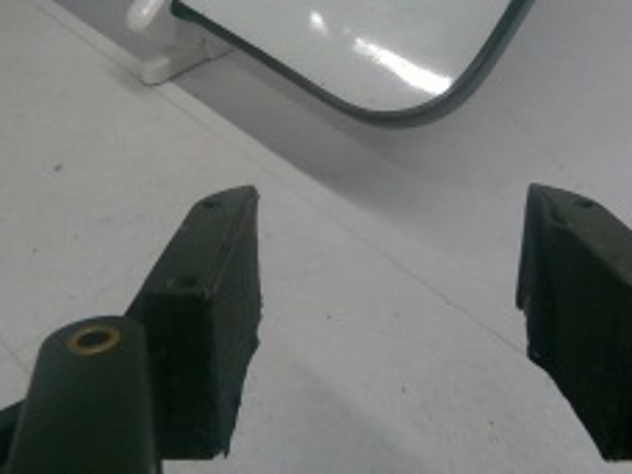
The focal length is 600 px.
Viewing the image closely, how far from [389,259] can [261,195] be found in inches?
1.86

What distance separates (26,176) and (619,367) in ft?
0.614

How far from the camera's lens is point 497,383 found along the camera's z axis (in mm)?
161

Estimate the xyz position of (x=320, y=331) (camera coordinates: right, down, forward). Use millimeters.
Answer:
(1, 26, 169)

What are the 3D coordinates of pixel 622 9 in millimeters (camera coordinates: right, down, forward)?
(147, -109, 277)

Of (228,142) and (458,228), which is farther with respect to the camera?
(228,142)

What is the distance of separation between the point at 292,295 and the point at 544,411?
0.074 m

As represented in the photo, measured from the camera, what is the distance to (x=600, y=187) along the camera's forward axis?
8.11 inches

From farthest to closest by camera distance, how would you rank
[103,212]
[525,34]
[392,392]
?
[525,34]
[103,212]
[392,392]

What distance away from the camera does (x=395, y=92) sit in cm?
17.4

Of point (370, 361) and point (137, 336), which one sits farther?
point (370, 361)

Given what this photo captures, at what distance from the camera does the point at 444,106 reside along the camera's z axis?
17.0cm

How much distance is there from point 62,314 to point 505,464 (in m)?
0.123

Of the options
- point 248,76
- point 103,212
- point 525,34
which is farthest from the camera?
point 525,34

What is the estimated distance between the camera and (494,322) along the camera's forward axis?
0.566 ft

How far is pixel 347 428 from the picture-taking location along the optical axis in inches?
6.04

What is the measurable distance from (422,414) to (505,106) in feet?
0.428

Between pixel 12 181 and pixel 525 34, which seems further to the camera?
pixel 525 34

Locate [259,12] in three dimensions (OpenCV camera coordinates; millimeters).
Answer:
(-19, -74, 195)

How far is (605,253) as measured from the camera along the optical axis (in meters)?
0.076

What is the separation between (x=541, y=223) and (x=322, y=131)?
5.35 inches

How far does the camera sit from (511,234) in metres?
0.192

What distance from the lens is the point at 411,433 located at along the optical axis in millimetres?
153
